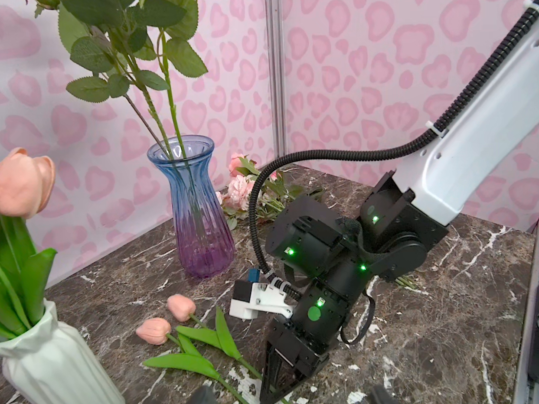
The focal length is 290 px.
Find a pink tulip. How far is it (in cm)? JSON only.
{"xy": [20, 184], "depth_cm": 18.7}
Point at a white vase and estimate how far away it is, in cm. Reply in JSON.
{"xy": [52, 367], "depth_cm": 25.7}
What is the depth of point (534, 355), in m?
0.394
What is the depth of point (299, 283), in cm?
37.0
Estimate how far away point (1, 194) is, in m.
0.184
